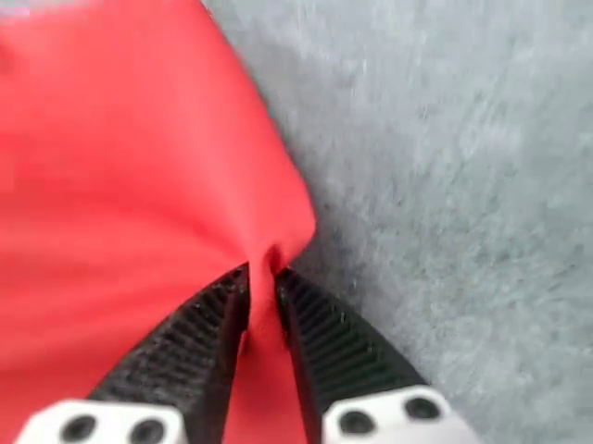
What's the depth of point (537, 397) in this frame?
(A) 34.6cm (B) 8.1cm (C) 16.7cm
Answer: (C)
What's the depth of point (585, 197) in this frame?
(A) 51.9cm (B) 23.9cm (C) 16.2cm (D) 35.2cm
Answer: (C)
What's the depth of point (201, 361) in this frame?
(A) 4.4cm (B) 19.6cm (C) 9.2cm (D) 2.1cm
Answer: (C)
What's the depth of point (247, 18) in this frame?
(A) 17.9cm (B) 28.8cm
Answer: (A)
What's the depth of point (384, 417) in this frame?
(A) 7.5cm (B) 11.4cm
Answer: (A)
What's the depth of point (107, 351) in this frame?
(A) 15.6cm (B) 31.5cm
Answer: (A)
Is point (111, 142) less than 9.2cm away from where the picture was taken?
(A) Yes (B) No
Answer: (B)
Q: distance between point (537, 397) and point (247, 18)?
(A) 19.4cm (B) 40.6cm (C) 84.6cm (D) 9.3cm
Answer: (A)
